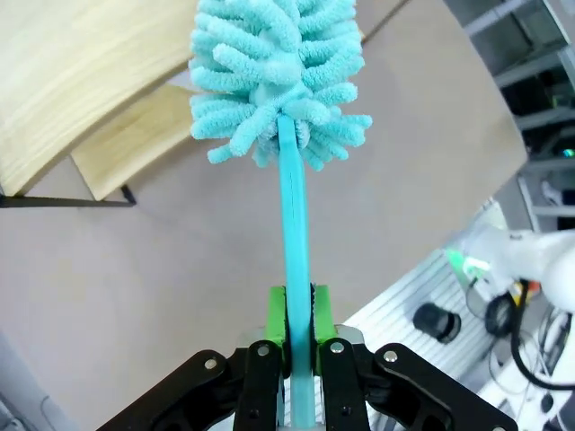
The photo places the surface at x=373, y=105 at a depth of 56.6 cm.
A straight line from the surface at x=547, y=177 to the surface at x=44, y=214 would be 271.1 cm long.
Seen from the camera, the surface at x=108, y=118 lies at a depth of 17.5 cm.
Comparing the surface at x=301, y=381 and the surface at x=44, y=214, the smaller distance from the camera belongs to the surface at x=301, y=381.
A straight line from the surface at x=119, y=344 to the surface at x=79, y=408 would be 19.4 cm long.
